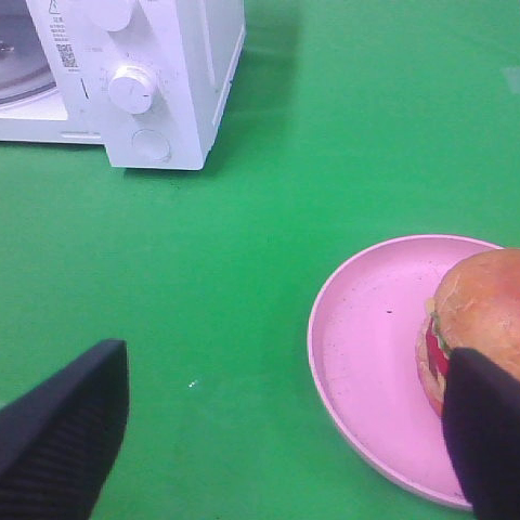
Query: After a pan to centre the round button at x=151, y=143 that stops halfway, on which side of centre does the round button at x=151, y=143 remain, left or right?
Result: Left
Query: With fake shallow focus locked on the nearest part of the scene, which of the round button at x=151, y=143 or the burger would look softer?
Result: The round button
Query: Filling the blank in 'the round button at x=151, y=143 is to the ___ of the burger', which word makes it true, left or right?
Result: Left
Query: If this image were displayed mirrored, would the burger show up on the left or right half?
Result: Left
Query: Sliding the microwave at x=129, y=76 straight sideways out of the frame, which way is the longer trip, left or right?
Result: Right
